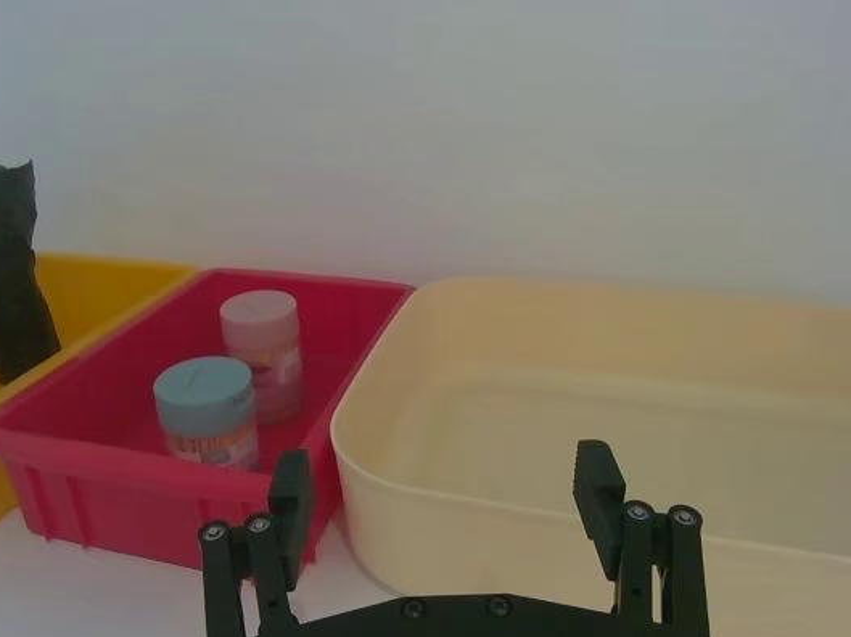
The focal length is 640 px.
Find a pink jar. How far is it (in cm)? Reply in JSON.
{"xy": [261, 317], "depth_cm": 40.3}
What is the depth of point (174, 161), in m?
0.56
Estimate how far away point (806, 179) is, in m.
0.45
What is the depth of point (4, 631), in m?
0.29
